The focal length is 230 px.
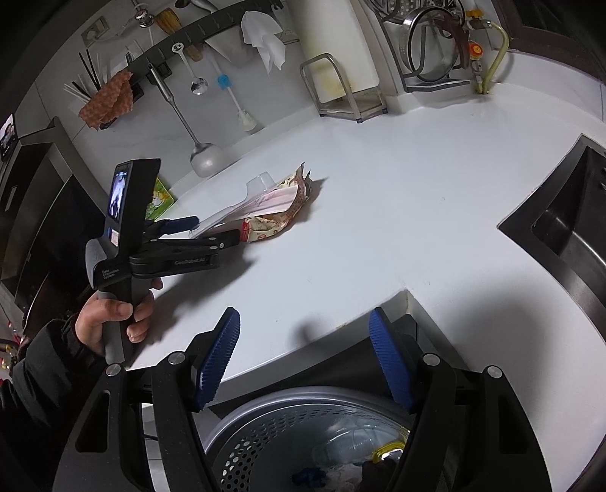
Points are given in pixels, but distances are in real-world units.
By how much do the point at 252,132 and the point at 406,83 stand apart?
0.417 m

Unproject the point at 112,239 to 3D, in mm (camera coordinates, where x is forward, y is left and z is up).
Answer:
(148, 162, 16)

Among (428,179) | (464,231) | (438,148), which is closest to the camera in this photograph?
(464,231)

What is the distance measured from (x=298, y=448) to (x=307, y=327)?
0.895 feet

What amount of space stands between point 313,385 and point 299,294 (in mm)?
94

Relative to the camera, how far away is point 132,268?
15.9 cm

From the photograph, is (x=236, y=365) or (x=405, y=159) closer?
(x=236, y=365)

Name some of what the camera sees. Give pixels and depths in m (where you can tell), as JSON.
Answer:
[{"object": "perforated bin", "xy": [265, 428], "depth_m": 0.214}, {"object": "pack", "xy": [261, 203], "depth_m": 0.238}, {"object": "wrappers", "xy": [273, 223], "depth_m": 0.235}, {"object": "dark sink", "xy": [561, 220]}]

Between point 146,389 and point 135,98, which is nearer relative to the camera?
point 146,389

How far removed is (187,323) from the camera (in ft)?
0.684

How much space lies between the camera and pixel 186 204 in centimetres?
50.3

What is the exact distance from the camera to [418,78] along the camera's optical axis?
0.322m

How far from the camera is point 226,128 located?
53.4 cm

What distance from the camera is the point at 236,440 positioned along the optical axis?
19.2 centimetres

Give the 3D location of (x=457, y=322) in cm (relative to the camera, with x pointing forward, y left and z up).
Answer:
(11.3, -9.1, -3.8)

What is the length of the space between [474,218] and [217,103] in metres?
0.618

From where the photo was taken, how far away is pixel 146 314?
20.2 centimetres

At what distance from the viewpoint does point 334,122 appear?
0.485 metres
